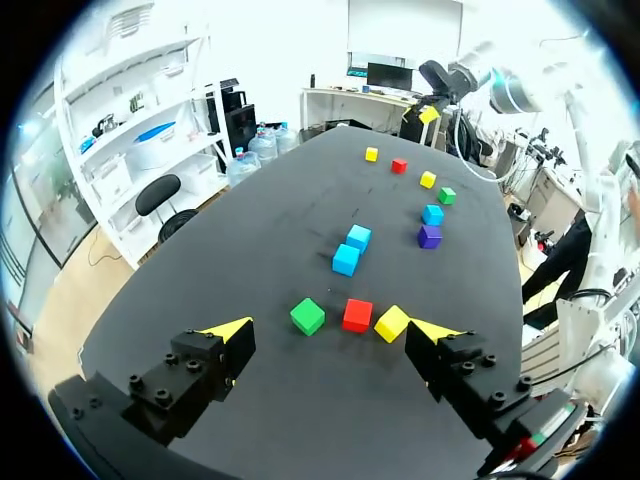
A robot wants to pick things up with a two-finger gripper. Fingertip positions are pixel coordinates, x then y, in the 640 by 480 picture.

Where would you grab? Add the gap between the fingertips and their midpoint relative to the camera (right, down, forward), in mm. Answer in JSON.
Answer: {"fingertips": [[294, 337], [324, 306]], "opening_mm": 56, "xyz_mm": [-24, 96, 249]}

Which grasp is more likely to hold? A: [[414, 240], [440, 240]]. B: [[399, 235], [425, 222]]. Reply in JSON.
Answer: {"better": "A", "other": "misses"}

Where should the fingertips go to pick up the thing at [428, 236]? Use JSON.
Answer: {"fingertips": [[418, 226], [437, 256]]}

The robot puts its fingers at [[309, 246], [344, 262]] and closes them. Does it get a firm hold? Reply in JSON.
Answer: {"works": false, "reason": "finger_hits_object"}

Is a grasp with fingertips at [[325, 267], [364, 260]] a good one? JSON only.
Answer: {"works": true}

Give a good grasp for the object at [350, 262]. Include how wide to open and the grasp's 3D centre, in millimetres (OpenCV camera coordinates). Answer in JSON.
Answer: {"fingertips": [[329, 258], [362, 269]], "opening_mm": 52, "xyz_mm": [24, 29, 311]}

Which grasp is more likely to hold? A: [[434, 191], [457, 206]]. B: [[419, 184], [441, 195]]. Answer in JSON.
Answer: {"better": "A", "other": "finger_hits_object"}

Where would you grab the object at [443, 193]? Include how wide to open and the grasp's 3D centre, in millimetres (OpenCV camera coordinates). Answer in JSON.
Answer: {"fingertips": [[434, 193], [456, 204]], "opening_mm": 63, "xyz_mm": [281, -110, 445]}

